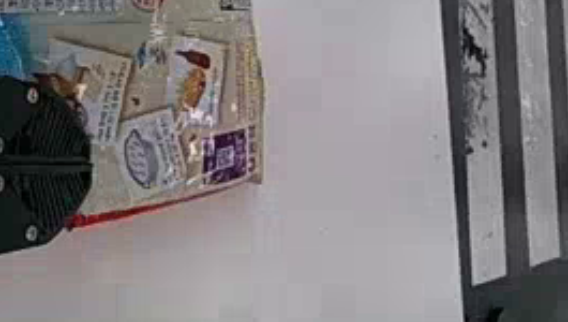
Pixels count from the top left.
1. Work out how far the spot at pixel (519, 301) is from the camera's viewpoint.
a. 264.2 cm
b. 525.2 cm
a.
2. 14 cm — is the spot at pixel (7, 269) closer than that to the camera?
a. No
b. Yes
a.
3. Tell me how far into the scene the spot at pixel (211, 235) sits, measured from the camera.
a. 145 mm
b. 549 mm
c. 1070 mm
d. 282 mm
d.
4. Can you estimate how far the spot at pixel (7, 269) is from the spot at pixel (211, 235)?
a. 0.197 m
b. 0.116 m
b.
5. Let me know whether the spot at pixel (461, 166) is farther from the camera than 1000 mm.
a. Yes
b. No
a.
